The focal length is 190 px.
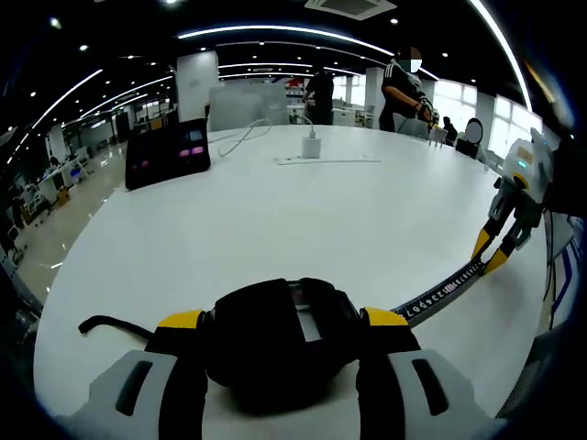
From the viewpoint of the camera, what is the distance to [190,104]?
10.784 feet

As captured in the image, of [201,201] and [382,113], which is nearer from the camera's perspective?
[201,201]

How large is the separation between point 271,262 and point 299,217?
91mm

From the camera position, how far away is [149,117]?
139.44 inches

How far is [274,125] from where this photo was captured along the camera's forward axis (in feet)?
3.290

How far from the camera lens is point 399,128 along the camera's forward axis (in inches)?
45.91

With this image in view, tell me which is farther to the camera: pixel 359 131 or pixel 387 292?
pixel 359 131

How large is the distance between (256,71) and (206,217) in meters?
6.838

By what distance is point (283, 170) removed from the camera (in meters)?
0.421

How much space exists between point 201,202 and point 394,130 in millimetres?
1446

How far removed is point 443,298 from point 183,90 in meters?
4.842

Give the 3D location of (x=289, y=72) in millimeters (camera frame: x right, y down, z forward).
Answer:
(14, -4935, 4981)

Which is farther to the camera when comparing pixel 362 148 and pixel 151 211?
pixel 362 148

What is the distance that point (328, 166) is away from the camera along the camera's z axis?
0.450 meters

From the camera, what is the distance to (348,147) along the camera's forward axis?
0.623 meters

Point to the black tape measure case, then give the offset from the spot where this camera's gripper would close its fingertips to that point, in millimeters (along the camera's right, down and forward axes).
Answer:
[284,344], offset (-5, -10, -48)

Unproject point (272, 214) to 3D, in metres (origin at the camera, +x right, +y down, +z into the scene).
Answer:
(-0.024, -0.013, 0.283)

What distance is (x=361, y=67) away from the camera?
443.8cm
